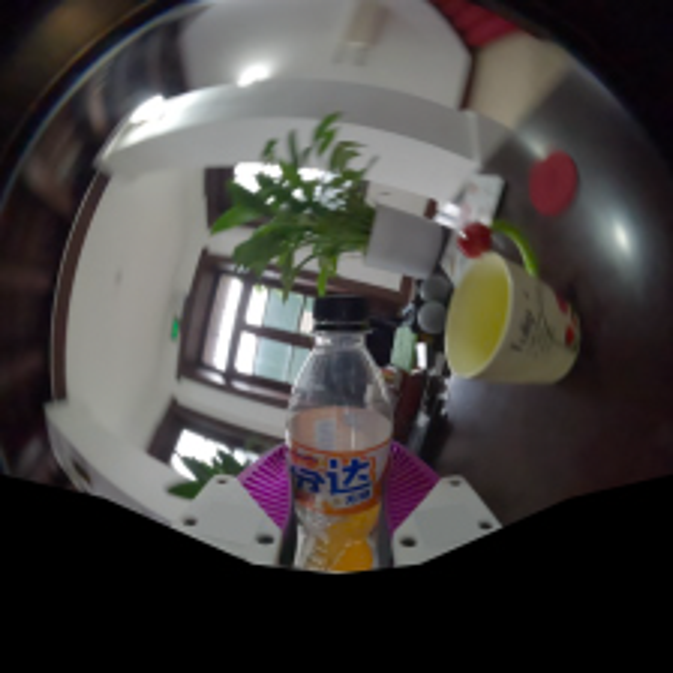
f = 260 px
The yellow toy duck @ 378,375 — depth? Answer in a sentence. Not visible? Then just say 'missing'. missing
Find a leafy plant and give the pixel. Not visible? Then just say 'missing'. 307,205
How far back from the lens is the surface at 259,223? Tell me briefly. About 3.32 m from the camera.
